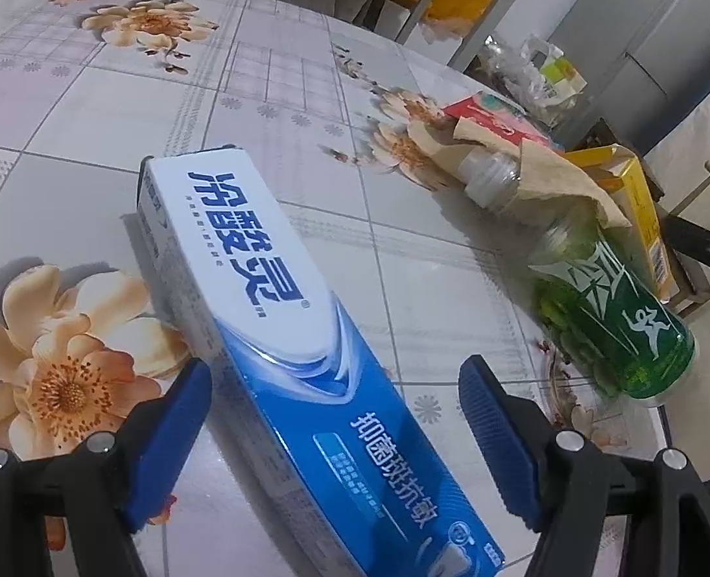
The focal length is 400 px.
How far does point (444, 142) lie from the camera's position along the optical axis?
1.093ft

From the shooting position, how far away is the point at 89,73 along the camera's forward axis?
0.190m

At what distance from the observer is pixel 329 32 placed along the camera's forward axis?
0.377 m

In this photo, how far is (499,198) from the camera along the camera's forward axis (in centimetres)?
23.4

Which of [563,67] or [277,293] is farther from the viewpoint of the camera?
[563,67]

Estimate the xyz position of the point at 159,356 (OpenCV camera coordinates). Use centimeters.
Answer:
(-7.2, 2.6, 13.3)

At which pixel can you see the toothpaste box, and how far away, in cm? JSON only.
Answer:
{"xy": [308, 366], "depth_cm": 12.1}

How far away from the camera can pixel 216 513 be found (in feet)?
0.370

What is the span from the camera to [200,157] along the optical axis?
0.488 ft

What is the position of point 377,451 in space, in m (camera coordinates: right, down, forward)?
(0.007, 0.050, 0.114)

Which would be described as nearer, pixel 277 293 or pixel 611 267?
pixel 277 293

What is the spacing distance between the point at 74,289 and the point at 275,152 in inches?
5.52

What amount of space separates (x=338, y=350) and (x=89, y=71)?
9.50 inches

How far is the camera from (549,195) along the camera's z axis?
0.219 meters

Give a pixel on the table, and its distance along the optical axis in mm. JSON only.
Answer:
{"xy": [43, 122], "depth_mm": 155}

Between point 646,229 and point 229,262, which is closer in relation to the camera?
point 229,262

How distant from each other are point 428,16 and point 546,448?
1.670 metres

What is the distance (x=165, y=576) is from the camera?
0.302 ft

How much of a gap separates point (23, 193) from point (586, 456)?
0.225 m
